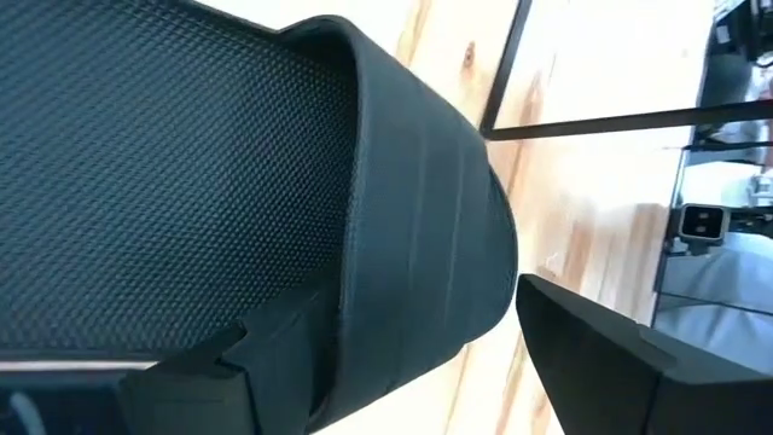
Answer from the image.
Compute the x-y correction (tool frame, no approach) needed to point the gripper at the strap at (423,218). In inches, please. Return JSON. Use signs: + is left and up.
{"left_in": 0.0, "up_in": 0.7}
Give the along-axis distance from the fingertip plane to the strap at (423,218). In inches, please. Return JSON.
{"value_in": 0.5}
